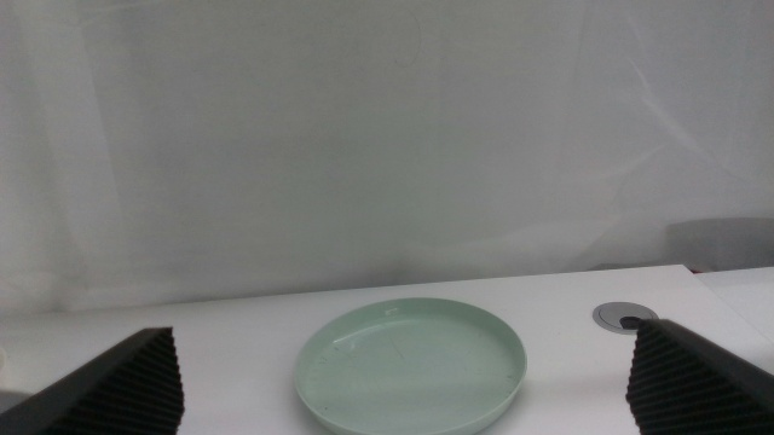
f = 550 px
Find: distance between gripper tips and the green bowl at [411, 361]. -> approximately 35.2 cm
